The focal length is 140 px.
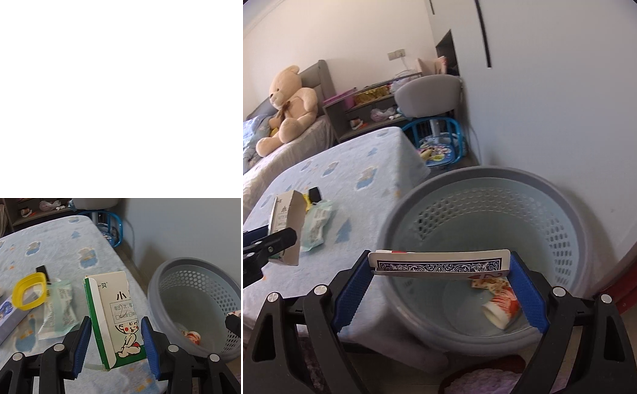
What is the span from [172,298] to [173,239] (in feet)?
0.97

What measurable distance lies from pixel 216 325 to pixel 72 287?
404 millimetres

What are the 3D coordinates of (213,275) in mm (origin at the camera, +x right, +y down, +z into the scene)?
(257, -53, 327)

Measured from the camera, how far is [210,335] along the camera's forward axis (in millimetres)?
367

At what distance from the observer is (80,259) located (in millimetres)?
340

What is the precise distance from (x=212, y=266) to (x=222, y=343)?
0.20m

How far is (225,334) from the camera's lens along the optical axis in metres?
0.29

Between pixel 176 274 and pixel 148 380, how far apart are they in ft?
0.87

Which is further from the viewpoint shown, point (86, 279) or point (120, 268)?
point (120, 268)

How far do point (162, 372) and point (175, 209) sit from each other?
590 mm

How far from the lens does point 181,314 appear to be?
461 mm

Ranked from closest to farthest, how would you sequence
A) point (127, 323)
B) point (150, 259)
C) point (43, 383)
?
point (43, 383) → point (127, 323) → point (150, 259)

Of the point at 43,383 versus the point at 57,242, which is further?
the point at 57,242

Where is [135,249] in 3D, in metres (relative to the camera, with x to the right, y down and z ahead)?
(0.106, -0.315, 0.936)

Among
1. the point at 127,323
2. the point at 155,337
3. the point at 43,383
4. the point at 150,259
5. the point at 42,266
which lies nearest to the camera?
the point at 43,383

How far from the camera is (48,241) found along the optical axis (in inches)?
15.75

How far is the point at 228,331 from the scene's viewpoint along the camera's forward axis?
28.8cm

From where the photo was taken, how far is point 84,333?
93 millimetres

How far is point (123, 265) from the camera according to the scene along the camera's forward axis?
330 mm

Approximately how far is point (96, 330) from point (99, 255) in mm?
279

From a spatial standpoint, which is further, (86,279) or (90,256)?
(90,256)

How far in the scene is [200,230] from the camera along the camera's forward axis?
392 mm

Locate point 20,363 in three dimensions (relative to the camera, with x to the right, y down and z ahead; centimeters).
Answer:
(-5.4, 3.8, 5.7)
